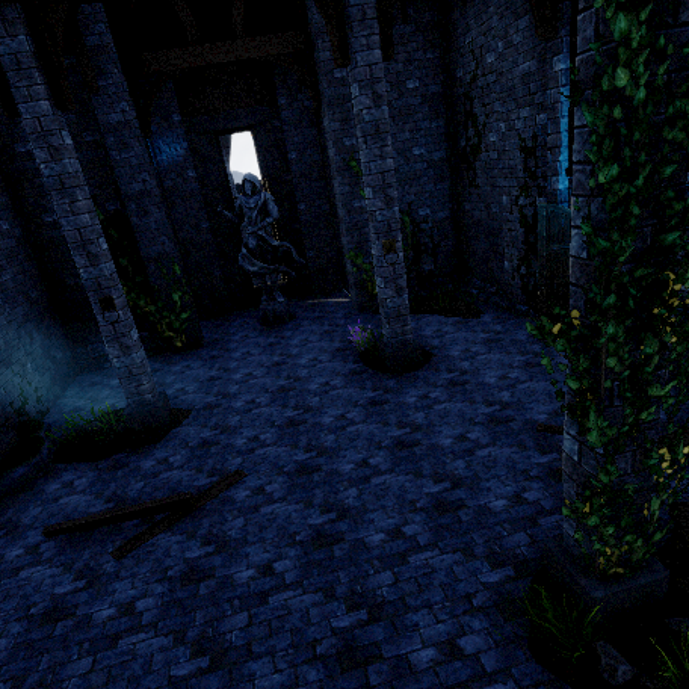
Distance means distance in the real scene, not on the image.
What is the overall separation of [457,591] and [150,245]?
10769 millimetres

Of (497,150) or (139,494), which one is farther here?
(497,150)

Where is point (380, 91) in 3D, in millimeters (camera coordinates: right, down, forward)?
(564, -4038, 8024)

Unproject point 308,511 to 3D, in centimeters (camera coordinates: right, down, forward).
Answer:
(-45, 212, 599)

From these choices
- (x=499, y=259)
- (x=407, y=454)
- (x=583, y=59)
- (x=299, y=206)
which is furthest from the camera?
(x=299, y=206)

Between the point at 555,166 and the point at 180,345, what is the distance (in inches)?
382

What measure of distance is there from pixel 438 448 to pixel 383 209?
426cm

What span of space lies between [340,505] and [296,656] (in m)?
2.04

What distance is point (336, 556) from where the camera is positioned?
520 centimetres

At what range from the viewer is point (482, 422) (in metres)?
7.34

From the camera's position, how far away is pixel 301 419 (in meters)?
8.35

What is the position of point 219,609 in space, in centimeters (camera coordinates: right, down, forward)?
(-127, 271, 475)

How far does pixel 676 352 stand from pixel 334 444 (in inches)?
196

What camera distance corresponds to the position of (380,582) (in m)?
4.78

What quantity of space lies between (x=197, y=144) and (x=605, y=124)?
1402 centimetres

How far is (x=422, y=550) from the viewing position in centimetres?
509

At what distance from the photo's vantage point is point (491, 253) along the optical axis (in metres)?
12.4

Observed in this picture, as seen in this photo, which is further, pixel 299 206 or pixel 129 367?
pixel 299 206

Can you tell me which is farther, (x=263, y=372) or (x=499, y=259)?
(x=499, y=259)

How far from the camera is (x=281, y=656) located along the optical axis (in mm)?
4162

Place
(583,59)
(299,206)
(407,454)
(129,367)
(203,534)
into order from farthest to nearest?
(299,206), (129,367), (407,454), (203,534), (583,59)

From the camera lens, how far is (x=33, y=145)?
722 cm

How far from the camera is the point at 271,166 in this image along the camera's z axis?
15.3 m
